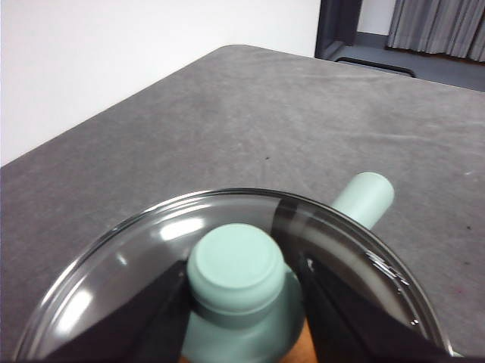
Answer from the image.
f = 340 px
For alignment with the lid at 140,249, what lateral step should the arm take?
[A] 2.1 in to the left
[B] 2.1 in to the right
[A]
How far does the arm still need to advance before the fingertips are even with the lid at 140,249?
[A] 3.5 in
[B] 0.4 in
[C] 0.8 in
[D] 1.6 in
[D]
